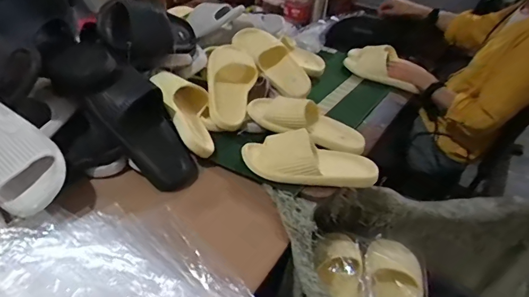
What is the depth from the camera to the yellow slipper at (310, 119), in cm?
92.7
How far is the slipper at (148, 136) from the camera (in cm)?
78.2
